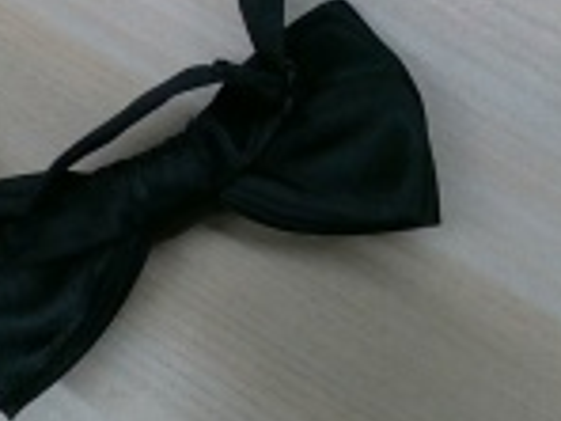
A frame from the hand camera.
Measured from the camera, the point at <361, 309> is 16.4 cm away.
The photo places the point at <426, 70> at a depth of 16.8 cm.
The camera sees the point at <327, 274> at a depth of 16.5 cm.
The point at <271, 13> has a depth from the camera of 16.0 cm.
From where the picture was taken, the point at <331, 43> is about 15.9 cm away.
